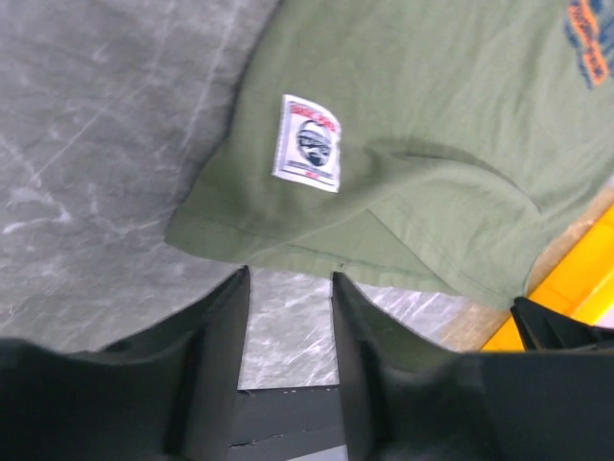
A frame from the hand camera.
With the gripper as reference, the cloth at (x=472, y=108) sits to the right.
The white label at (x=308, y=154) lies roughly seven centimetres from the fingertips.
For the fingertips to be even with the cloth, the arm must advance fifteen centimetres.
